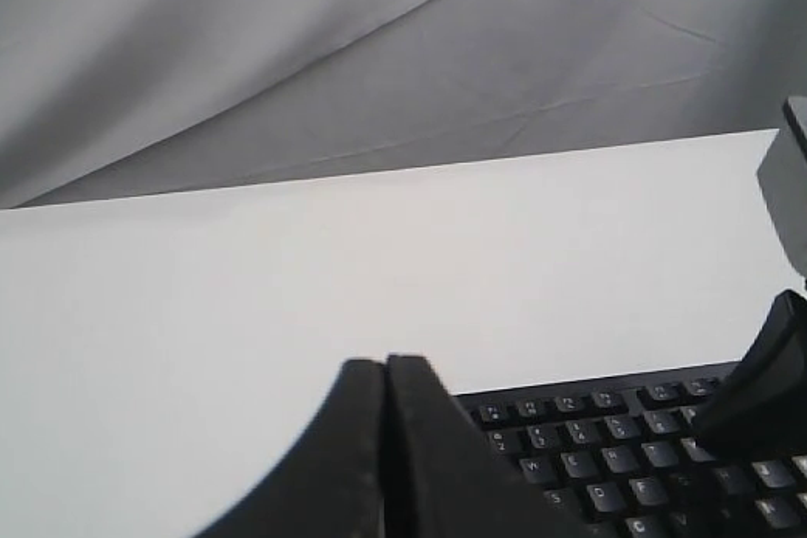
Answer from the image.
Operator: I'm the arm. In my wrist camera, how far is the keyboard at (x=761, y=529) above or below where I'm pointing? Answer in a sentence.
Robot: The TCP, moving up or down in the tool frame to center on the keyboard at (x=761, y=529), needs to go 150 millimetres down.
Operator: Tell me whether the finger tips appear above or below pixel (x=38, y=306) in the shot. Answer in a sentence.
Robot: In the shot, the finger tips are below pixel (x=38, y=306).
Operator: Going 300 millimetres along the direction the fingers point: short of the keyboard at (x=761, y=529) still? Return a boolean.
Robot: false
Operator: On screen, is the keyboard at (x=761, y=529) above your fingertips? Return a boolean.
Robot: False.
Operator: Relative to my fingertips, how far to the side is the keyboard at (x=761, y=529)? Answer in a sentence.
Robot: With respect to the gripper tips, the lateral displacement of the keyboard at (x=761, y=529) is 155 millimetres to the right.
